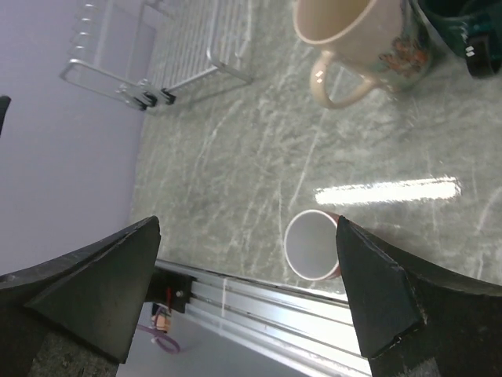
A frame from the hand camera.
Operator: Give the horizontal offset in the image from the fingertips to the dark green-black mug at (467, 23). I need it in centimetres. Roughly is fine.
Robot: 17 centimetres to the right
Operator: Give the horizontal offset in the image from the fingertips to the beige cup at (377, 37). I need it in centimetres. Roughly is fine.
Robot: 11 centimetres to the right
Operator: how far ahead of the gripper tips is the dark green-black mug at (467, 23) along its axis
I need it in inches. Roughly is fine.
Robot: 7 inches
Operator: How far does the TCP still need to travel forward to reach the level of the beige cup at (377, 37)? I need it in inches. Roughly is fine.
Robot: 7 inches
